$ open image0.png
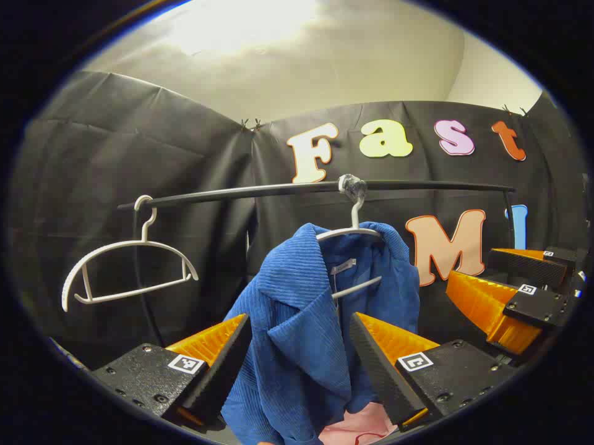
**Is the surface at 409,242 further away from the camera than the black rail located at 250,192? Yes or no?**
yes

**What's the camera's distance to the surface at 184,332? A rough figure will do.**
527 mm

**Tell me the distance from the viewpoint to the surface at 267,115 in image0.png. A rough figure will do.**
1179 mm

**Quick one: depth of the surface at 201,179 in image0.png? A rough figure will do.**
741 mm

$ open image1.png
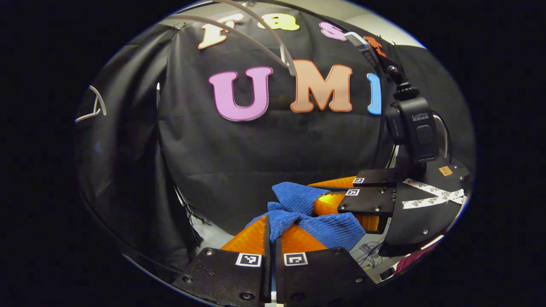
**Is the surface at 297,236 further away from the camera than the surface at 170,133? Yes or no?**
no

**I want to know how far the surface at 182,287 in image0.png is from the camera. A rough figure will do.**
585 mm

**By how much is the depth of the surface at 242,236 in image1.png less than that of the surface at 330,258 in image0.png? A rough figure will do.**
172 mm

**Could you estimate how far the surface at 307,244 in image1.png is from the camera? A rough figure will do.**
79 mm

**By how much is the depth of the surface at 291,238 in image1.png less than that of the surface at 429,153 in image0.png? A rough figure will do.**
538 mm

